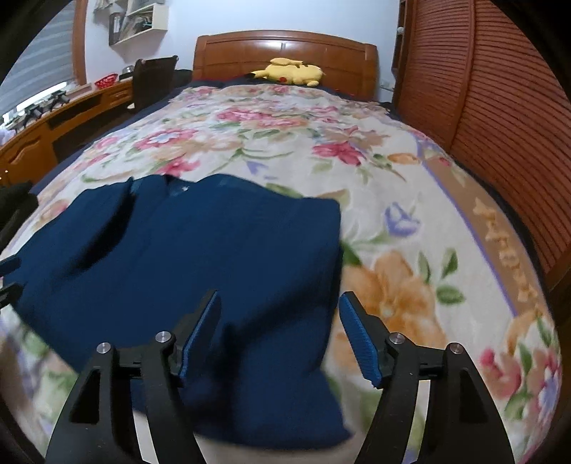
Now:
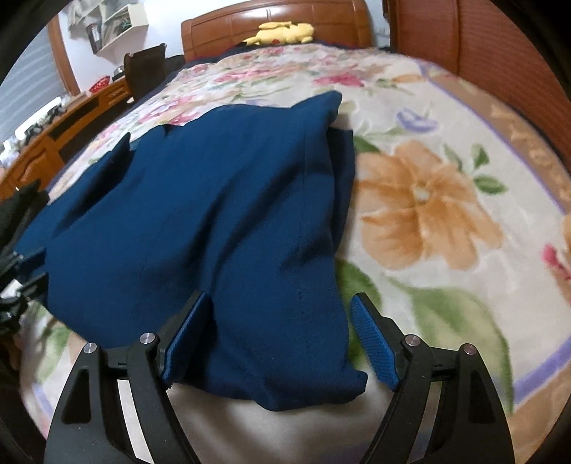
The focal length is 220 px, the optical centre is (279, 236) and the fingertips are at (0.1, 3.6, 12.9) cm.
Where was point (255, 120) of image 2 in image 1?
[257, 209]
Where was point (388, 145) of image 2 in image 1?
[371, 256]
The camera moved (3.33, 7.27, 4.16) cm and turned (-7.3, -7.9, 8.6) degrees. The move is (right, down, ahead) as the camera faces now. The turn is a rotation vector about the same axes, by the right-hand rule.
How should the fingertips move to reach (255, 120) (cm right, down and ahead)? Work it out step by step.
In image 1: (257, 209)
Lens distortion: too large to triangulate
Depth by eye ≈ 21.7 cm
Right of the camera ≈ -2.6 cm
Down from the camera ≈ -12.7 cm
From the fingertips = (right, down, depth) − fingertips = (-2.6, -12.7, 21.7) − (0.1, 3.6, 12.9) = (-2.7, -16.3, 8.8) cm
Between the fingers? no
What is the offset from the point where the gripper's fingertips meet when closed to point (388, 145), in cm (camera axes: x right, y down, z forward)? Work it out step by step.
In image 1: (371, 256)
Lens distortion: too large to triangulate
Depth by eye ≈ 20.4 cm
Right of the camera ≈ 12.0 cm
Down from the camera ≈ -10.0 cm
From the fingertips = (right, down, depth) − fingertips = (12.0, -10.0, 20.4) − (0.1, 3.6, 12.9) = (11.9, -13.6, 7.5) cm
Between the fingers? no
